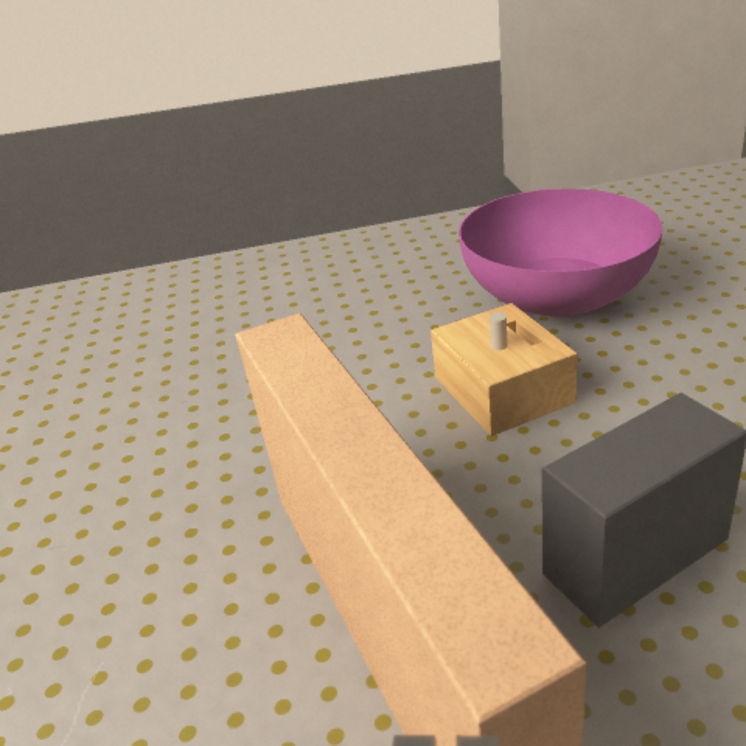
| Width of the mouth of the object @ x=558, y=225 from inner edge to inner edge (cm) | 12 centimeters |
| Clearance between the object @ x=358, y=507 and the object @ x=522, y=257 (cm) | 14 centimeters |
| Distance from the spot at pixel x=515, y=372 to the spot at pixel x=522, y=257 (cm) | 16 centimeters |
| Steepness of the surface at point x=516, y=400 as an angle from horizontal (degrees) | 90° |
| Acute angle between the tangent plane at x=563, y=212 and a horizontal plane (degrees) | 72° |
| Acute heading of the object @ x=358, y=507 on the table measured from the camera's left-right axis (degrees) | 66° |
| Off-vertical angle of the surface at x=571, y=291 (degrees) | 15° |
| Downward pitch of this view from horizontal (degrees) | 34° |
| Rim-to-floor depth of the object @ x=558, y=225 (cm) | 4 centimeters |
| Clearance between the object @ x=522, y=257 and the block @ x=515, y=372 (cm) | 1 centimeter |
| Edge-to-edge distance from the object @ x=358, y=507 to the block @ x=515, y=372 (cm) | 8 centimeters |
